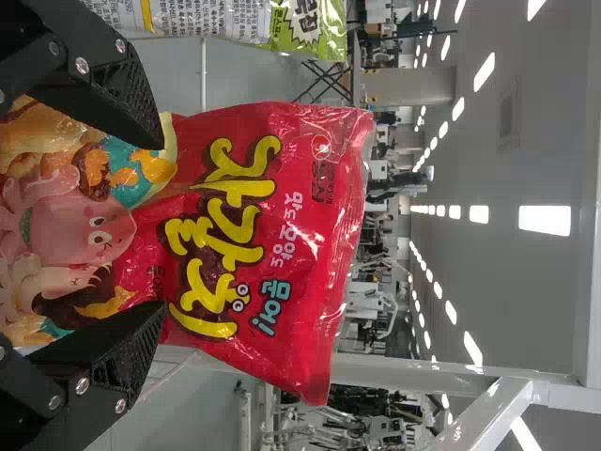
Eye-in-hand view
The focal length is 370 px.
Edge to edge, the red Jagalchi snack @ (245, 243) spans 12.2 centimetres.
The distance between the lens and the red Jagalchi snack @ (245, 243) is 19.7 centimetres.
